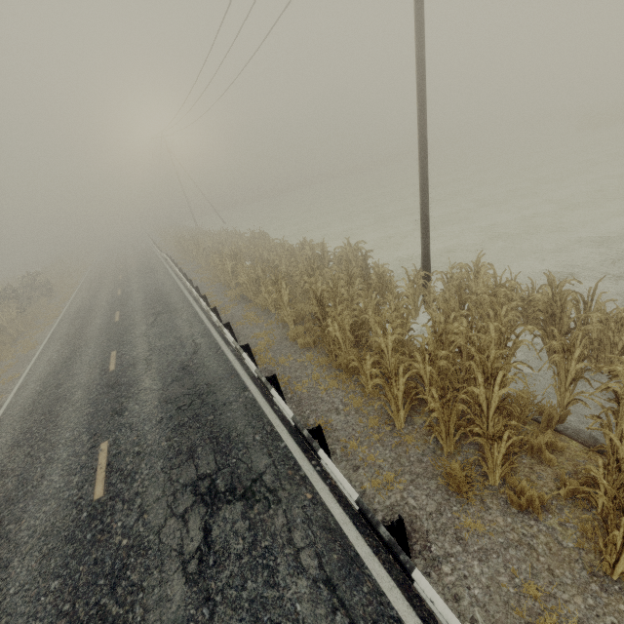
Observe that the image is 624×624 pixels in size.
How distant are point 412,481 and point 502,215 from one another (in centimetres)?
1823

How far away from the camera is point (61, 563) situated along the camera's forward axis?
5133 millimetres

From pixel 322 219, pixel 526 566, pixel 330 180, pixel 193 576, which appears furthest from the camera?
pixel 330 180

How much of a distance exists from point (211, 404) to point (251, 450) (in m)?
2.18

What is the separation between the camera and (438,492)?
4922mm

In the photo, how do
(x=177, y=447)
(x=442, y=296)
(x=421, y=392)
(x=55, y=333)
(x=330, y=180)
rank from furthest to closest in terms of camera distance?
1. (x=330, y=180)
2. (x=55, y=333)
3. (x=442, y=296)
4. (x=177, y=447)
5. (x=421, y=392)

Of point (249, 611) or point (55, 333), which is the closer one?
point (249, 611)

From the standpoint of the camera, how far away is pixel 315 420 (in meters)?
6.86

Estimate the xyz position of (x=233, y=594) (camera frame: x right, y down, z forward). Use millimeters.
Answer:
(-1051, 3781, 4180)

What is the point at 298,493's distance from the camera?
17.3ft

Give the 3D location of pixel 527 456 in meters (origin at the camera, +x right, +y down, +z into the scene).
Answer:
(3.51, 2.35, 5.07)

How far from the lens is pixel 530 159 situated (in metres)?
31.8

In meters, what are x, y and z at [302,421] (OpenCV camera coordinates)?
(-0.21, 2.44, 6.94)

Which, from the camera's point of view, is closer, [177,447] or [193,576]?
[193,576]

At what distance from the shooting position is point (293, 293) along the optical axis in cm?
1363

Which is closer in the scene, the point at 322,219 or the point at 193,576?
the point at 193,576

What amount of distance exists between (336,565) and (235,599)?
1401 mm

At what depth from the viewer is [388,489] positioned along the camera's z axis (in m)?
5.16

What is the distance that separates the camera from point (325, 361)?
28.0ft

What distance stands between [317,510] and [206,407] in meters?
4.12

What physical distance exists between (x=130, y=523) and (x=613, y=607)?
6.82m

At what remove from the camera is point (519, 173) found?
28.0m
